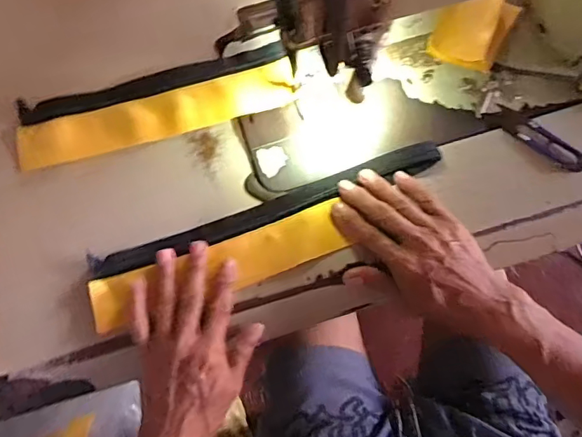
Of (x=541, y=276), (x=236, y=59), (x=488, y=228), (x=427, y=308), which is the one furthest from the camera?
(x=541, y=276)

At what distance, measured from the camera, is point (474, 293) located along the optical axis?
0.412 meters

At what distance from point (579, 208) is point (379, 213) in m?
0.197

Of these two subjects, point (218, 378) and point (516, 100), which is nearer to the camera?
point (218, 378)

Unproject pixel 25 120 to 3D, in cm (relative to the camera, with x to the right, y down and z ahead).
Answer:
(-26.9, -9.9, 50.9)

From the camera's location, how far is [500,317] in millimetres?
405

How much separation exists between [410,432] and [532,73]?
413 millimetres

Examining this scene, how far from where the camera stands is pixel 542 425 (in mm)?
554

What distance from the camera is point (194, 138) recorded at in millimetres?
495

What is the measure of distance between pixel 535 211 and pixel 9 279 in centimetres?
50.4

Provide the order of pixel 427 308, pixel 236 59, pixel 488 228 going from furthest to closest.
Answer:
1. pixel 236 59
2. pixel 488 228
3. pixel 427 308

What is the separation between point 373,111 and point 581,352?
0.943 ft

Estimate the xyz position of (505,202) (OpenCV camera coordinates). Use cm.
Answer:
(20.8, -1.5, 47.2)

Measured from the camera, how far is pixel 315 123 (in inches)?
19.52

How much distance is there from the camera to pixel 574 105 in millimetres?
479

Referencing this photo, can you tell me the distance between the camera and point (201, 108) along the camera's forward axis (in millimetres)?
501

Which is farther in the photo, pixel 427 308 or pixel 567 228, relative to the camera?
pixel 567 228

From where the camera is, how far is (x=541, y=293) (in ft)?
3.930

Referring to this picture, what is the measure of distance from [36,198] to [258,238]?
224 millimetres

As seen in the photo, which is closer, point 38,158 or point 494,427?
point 38,158

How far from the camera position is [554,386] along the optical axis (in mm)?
413

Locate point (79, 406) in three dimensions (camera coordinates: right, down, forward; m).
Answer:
(-0.346, 0.306, 0.813)

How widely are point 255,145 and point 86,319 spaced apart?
0.231m
